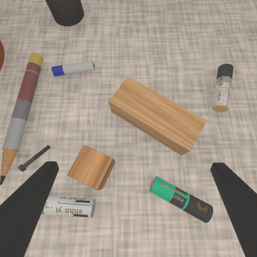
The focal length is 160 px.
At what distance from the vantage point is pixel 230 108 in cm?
16.8

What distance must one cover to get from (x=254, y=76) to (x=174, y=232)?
0.18 metres

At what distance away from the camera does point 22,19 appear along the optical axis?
0.689 ft

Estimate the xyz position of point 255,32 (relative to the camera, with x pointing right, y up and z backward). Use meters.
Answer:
(0.155, 0.118, -0.198)

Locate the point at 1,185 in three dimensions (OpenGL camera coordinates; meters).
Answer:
(-0.115, -0.052, -0.148)

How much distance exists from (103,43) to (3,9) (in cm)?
14.6

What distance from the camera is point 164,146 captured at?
15.7cm

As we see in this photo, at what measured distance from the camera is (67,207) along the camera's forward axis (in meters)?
0.13

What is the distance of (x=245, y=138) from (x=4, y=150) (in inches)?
8.85

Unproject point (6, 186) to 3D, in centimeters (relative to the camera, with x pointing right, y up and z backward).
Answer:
(-11.0, -5.2, -14.8)

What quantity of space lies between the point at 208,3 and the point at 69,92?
216 millimetres

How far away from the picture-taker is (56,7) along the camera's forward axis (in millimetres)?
182

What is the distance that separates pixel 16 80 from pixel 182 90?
0.600 ft

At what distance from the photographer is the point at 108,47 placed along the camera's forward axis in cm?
19.4

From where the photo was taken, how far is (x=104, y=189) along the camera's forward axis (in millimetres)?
145

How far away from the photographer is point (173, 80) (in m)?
0.18

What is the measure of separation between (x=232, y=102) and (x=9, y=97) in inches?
9.32

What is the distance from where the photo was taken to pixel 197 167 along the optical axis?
15.0cm
